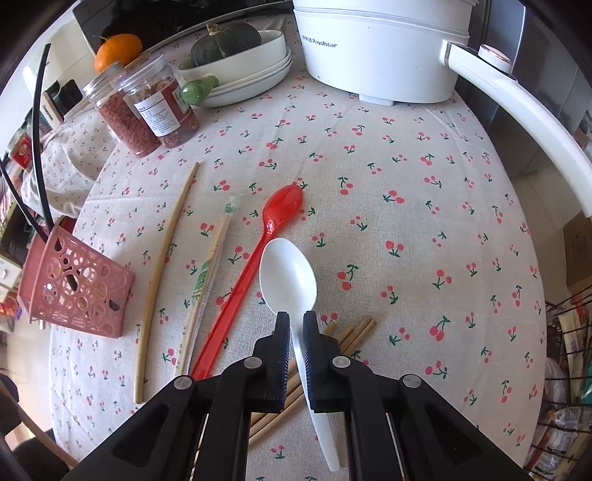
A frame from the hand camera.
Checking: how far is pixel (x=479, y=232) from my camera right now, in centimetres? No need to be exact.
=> It's 14 centimetres away.
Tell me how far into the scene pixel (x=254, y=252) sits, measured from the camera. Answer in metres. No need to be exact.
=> 0.16 metres or so.
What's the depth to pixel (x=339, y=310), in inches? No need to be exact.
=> Pixel (x=339, y=310) sits about 6 inches away.
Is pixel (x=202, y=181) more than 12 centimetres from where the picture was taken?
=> yes
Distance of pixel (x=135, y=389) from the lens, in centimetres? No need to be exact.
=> Looks like 13 centimetres.
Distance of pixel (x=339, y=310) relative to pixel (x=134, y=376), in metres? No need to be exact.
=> It comes to 0.18 metres.
